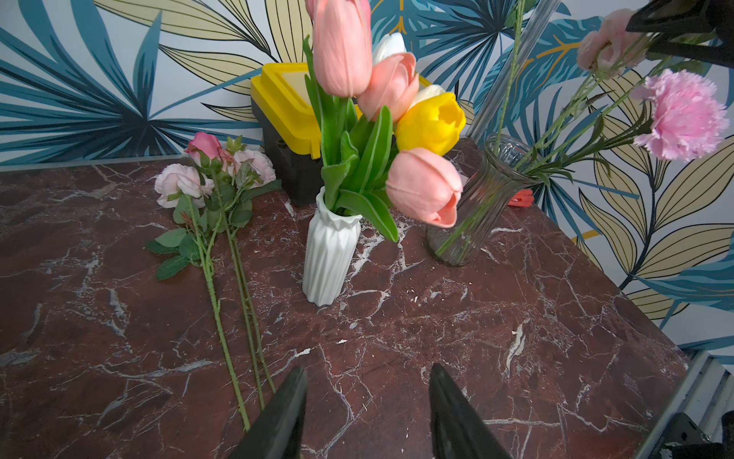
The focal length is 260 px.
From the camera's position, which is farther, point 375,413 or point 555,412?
point 555,412

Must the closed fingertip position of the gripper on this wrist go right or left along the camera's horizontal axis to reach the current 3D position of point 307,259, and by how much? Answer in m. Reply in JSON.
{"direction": "left", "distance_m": 0.074}

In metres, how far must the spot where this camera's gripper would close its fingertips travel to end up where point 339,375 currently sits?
0.279

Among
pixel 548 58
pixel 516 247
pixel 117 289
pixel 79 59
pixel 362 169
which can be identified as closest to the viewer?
pixel 362 169

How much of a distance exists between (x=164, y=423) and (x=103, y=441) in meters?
0.049

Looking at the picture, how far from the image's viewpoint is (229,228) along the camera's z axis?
0.423m

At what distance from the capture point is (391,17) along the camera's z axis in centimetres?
52.6

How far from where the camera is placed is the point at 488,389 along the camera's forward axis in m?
0.378

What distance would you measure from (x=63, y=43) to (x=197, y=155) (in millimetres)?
206

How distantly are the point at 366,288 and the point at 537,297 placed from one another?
0.354 m

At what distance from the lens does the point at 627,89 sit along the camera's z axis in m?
0.566

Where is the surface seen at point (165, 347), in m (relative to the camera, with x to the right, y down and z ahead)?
(-0.243, 0.134, 0.310)

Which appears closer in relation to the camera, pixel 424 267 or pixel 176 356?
pixel 176 356

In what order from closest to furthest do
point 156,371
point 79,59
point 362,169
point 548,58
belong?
point 362,169
point 156,371
point 79,59
point 548,58

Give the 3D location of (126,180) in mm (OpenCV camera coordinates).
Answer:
(-405, -75, 433)

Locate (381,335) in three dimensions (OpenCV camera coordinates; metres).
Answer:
(0.022, 0.150, 0.385)

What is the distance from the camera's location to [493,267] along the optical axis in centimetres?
52.9

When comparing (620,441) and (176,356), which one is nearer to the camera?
(176,356)

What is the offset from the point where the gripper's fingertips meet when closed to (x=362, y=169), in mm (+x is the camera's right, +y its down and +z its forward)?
(-3, -90, 89)

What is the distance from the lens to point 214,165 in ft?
1.374

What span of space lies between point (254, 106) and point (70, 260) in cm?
32.7

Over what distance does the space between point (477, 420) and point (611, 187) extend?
80.3 centimetres

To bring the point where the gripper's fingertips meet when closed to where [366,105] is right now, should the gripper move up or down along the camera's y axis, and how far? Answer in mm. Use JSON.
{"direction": "up", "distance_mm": 123}

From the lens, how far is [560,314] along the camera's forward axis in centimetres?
49.9

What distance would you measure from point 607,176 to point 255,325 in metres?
0.820

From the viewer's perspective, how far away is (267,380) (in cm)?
31.6

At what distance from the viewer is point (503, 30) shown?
67.5 centimetres
